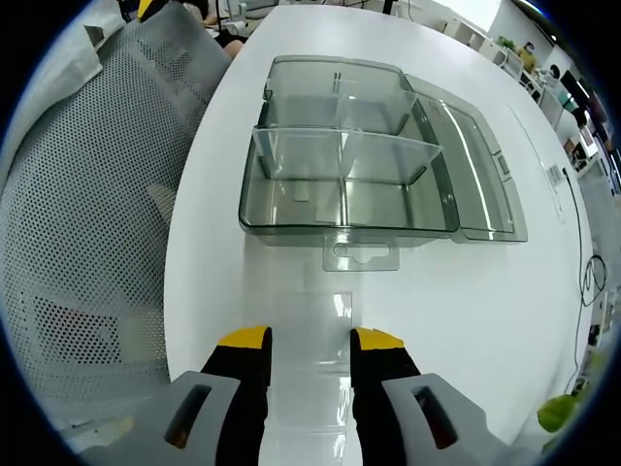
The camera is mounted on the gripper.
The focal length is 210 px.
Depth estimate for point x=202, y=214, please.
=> 0.141 meters
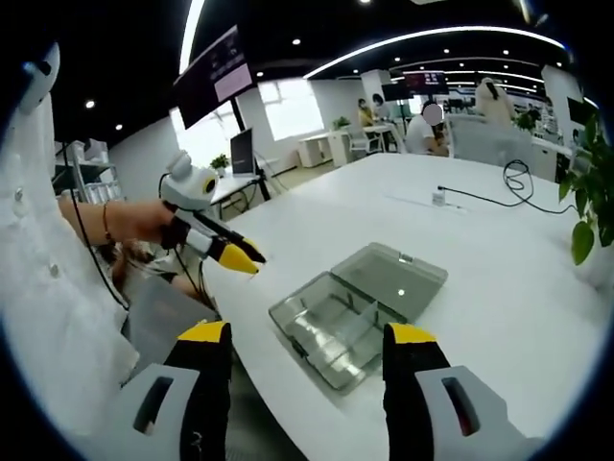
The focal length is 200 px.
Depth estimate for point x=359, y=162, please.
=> 1.123 meters
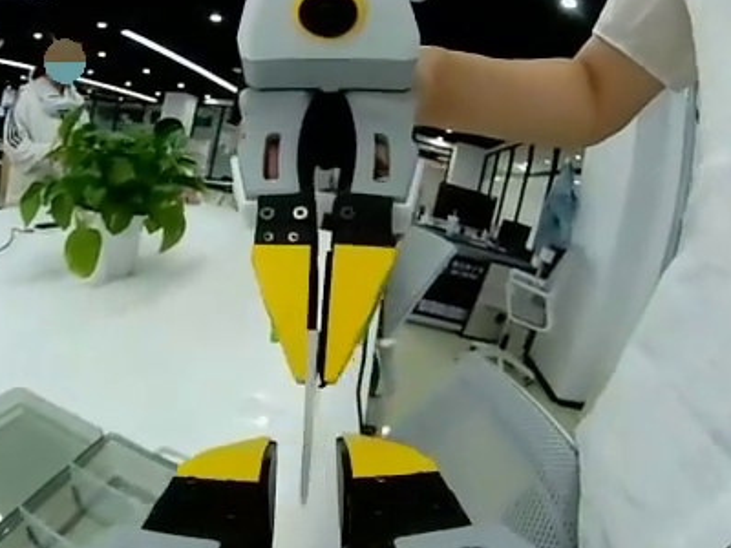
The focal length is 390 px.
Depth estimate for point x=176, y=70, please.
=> 4.458 meters
